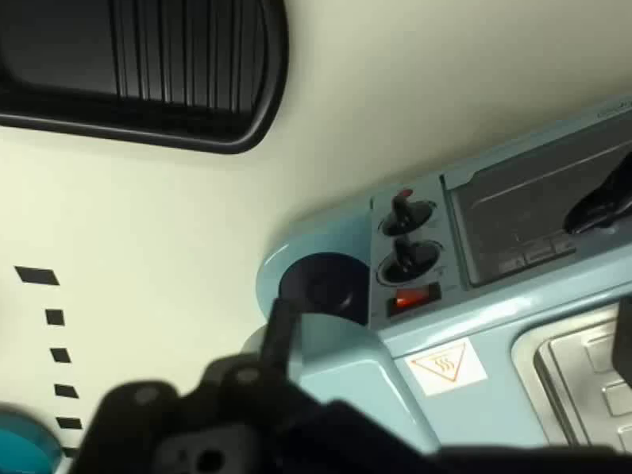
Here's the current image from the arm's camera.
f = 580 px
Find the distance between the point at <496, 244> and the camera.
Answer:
Approx. 31.7 cm.
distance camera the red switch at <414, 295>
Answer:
Approx. 30.8 cm.
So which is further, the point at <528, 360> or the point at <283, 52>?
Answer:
The point at <283, 52>.
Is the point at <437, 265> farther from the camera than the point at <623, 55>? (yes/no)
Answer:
No.
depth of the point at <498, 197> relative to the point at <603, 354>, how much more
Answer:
Approx. 6.4 cm.
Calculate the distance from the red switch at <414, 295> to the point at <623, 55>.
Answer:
Approx. 24.8 cm.
